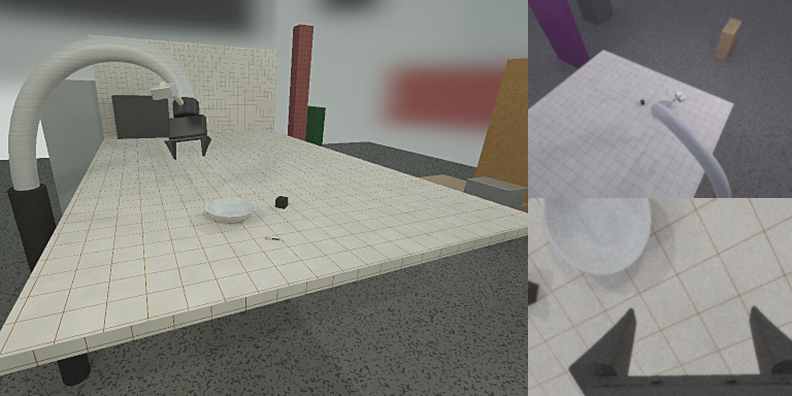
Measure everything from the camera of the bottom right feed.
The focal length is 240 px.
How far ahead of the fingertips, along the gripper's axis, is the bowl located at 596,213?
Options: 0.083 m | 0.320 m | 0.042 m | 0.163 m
0.163 m
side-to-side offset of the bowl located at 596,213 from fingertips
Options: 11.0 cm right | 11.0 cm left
11.0 cm left
